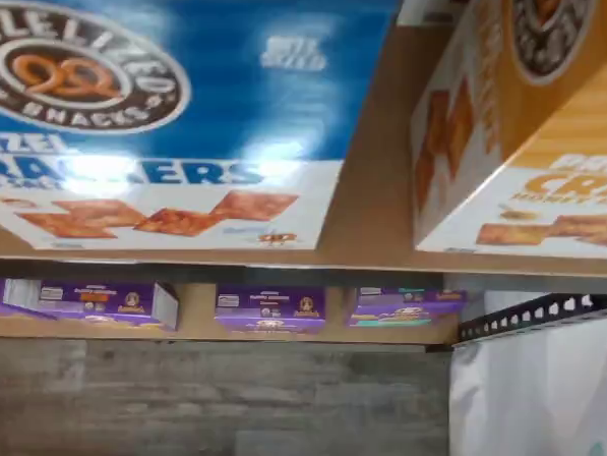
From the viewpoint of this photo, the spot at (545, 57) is 16.3 centimeters away.
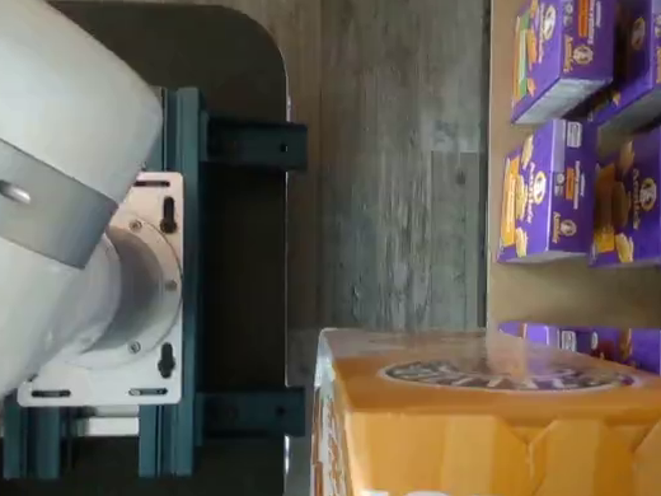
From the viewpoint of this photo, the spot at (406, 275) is 105.4 centimeters away.
